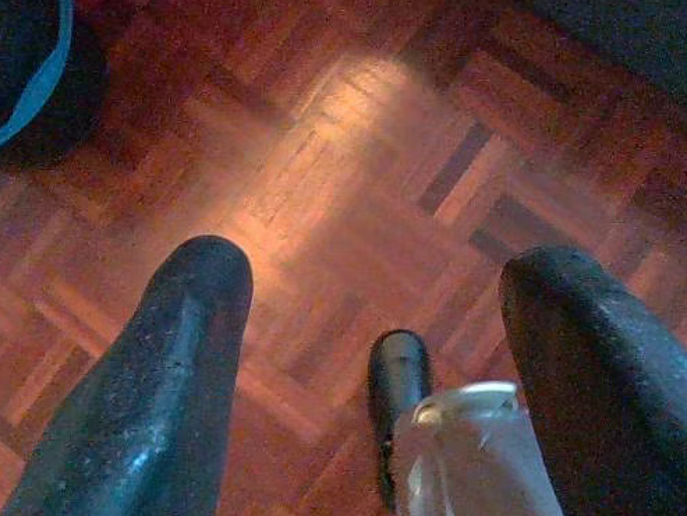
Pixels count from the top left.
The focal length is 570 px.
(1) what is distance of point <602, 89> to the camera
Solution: That's 649 millimeters.
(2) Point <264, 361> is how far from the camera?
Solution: Maybe 657 millimeters.
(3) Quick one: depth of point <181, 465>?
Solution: It's roughly 61 millimeters from the lens.
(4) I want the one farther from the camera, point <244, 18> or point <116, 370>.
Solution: Point <244, 18>, I'd say.
